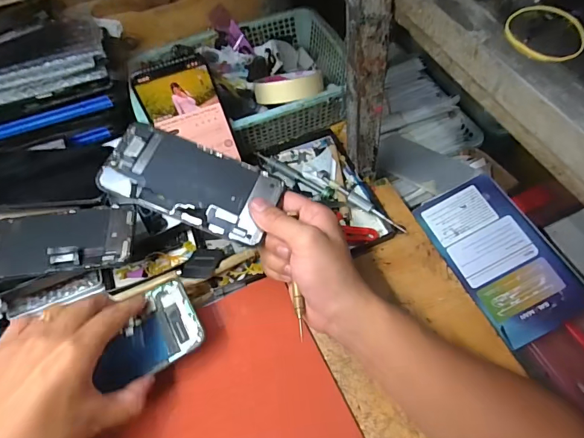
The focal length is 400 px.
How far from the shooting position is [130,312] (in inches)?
14.09

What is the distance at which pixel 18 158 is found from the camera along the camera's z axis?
527mm

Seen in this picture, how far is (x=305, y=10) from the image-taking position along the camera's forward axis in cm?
56.8

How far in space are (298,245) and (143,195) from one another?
13.8 cm

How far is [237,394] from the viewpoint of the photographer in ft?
1.217

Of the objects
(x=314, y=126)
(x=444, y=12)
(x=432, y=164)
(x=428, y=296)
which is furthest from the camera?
(x=432, y=164)

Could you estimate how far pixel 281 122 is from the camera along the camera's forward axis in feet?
1.650

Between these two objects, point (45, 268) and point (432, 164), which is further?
point (432, 164)

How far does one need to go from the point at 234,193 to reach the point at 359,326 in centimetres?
15.6

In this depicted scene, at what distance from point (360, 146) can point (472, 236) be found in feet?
0.522

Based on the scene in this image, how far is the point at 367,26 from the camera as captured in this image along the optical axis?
34.0 centimetres

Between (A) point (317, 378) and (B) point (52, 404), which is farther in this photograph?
(A) point (317, 378)

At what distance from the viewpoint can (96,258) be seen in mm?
404

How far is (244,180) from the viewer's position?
1.194ft

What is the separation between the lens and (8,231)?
17.04 inches

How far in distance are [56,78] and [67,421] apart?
0.353 m

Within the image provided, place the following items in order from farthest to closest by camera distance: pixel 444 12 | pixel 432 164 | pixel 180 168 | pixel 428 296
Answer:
pixel 432 164 → pixel 428 296 → pixel 180 168 → pixel 444 12

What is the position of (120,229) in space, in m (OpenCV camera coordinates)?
(-0.170, 0.012, 0.419)

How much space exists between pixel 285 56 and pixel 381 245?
0.287 metres

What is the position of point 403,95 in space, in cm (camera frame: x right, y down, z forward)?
(18.6, -20.1, 65.3)

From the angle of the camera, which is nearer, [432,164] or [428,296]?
[428,296]

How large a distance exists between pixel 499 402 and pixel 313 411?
0.514ft

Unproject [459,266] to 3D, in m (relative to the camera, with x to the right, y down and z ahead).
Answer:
(0.183, 0.053, 0.422)
